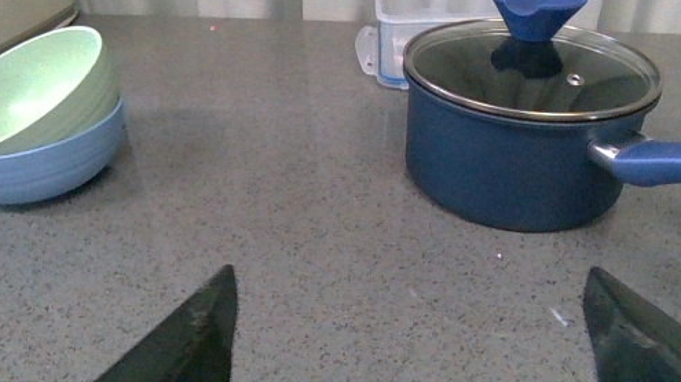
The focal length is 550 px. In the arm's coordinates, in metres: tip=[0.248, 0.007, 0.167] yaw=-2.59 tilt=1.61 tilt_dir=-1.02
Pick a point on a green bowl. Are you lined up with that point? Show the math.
Green bowl: pixel (41, 92)
Where the gripper would land if lowered straight down: below the picture
Gap right in the picture ≈ -0.263 m
Gap up in the picture ≈ 0.331 m
Picture right, in the arm's axes = (cos(yaw), sin(yaw)) = (cos(-2.59), sin(-2.59)) = (-0.852, -0.524)
Picture up, in the arm's axes = (-sin(yaw), cos(yaw)) = (0.524, -0.852)
Move = gap right · picture right + gap up · picture up = -0.263 · (-0.852, -0.524) + 0.331 · (0.524, -0.852) = (0.398, -0.144) m
Target = tip + move = (0.248, 0.007) + (0.398, -0.144) = (0.646, -0.137) m
Distance to move = √(0.398² + (-0.144)²) = 0.423 m
Lined up (within 0.02 m)? 0.423 ≥ 0.02, so no
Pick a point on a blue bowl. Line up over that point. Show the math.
Blue bowl: pixel (44, 172)
Where the gripper would land if lowered straight down: below the picture
Gap right in the picture ≈ -0.212 m
Gap up in the picture ≈ 0.227 m
Picture right, in the arm's axes = (cos(yaw), sin(yaw)) = (cos(-2.59), sin(-2.59)) = (-0.852, -0.524)
Picture up, in the arm's axes = (-sin(yaw), cos(yaw)) = (0.524, -0.852)
Move = gap right · picture right + gap up · picture up = -0.212 · (-0.852, -0.524) + 0.227 · (0.524, -0.852) = (0.300, -0.082) m
Target = tip + move = (0.248, 0.007) + (0.300, -0.082) = (0.548, -0.075) m
Distance to move = √(0.300² + (-0.082)²) = 0.311 m
Already lined up (within 0.02 m)? 0.311 ≥ 0.02, so no
